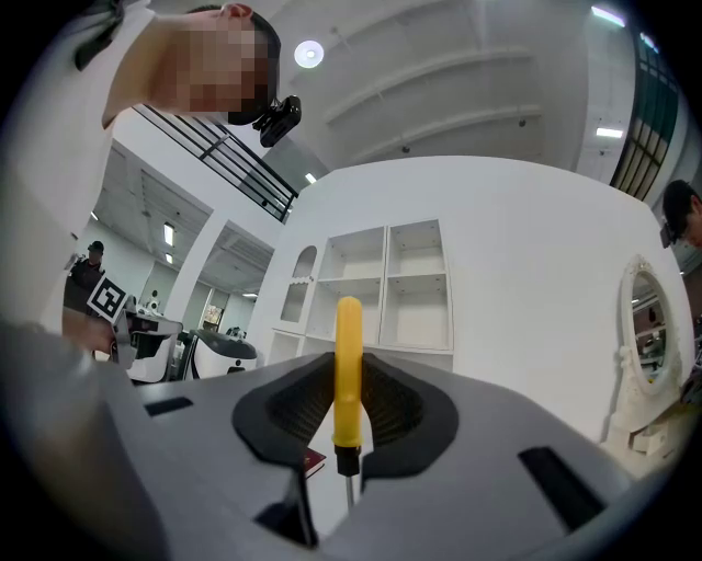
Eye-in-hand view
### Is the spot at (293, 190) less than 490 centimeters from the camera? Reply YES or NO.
YES

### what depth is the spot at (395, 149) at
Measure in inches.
Estimated at 147.6 inches.

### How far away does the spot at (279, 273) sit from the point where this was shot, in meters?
About 1.880 meters from the camera.

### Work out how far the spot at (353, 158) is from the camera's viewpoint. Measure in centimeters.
Close to 424.7 centimeters.

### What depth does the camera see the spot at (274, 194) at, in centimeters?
About 253.1 centimeters from the camera.

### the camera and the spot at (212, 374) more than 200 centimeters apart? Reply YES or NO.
NO

